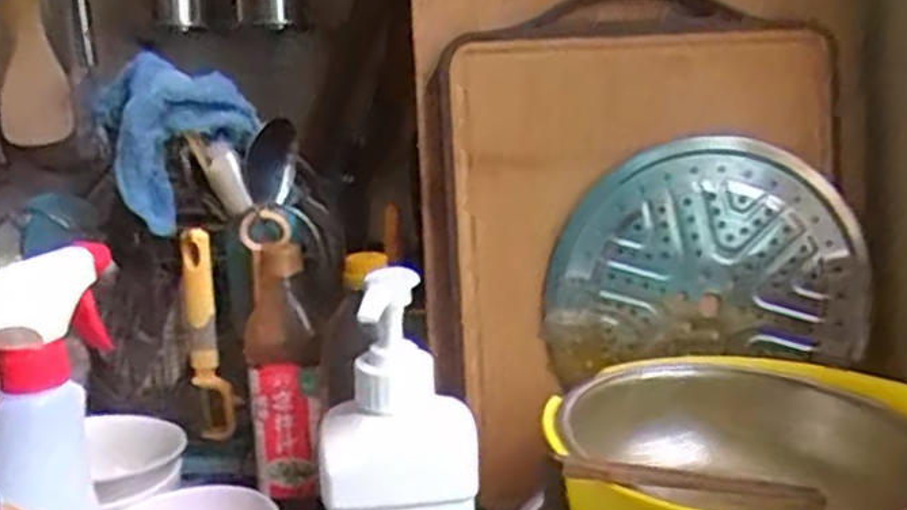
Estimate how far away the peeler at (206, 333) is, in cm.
79.6
